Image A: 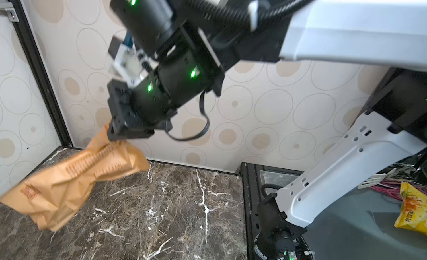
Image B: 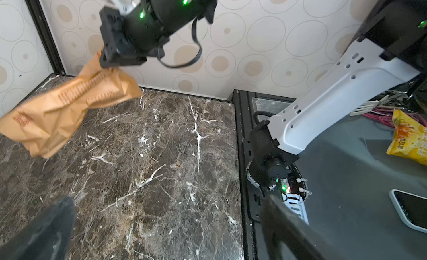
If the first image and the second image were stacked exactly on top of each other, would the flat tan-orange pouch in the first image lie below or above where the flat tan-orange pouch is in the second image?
below
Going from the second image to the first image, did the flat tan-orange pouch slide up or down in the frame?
down
